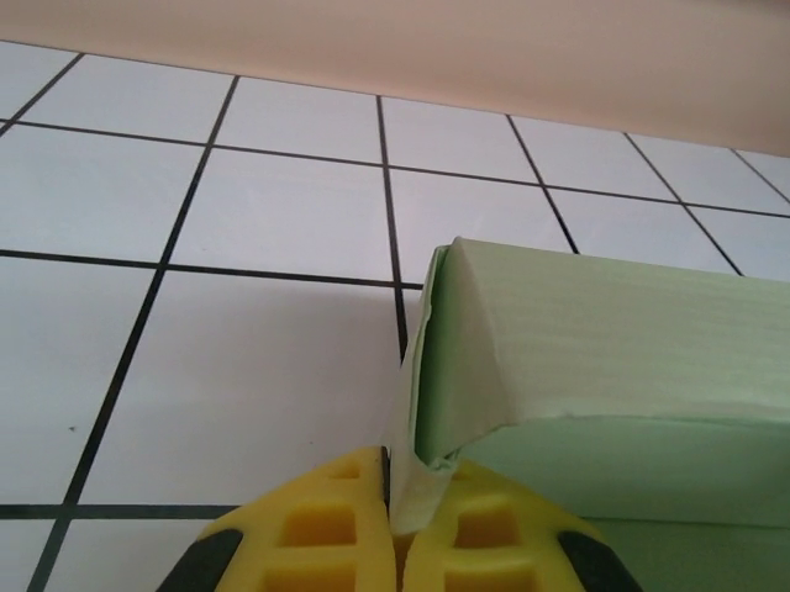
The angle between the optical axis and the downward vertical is 46°.
